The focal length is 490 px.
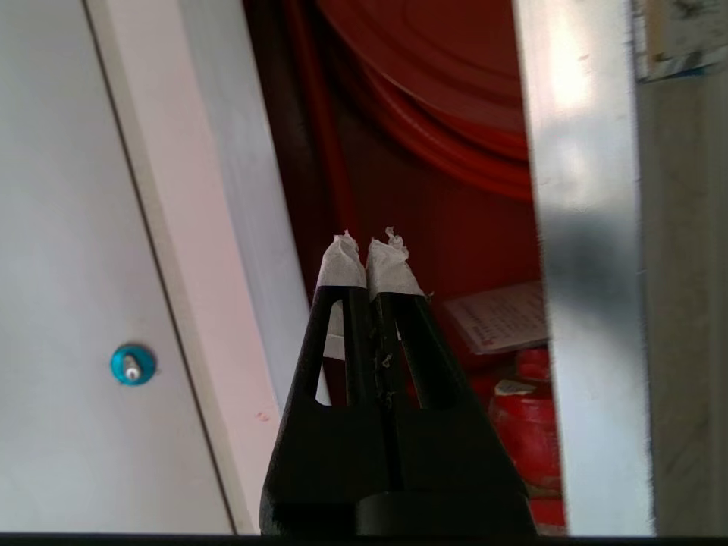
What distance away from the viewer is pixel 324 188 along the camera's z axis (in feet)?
1.54

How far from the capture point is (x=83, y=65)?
1.601ft

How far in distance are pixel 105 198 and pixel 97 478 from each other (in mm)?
330

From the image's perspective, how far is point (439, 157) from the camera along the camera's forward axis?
448 mm

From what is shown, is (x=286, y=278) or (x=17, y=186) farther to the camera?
(x=17, y=186)

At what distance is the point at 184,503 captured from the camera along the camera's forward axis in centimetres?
58.1

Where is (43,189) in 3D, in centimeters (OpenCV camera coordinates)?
(-34.0, -8.9, 49.6)

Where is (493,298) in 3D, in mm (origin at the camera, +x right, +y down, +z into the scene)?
(132, 27, 522)

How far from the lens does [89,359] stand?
0.53 m

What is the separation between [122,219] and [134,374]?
0.581 feet

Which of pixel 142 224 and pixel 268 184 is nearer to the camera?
pixel 268 184

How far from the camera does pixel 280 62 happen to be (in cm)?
43.2

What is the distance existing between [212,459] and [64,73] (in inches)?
17.86

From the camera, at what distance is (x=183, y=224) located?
49.6 centimetres

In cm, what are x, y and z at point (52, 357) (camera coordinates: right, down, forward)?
(-34.9, 9.5, 52.5)

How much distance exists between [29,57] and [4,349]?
0.31 metres

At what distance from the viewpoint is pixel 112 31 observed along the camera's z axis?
1.624ft

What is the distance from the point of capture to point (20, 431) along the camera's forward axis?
0.53m

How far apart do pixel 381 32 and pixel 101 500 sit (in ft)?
1.93

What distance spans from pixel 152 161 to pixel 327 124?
7.26 inches
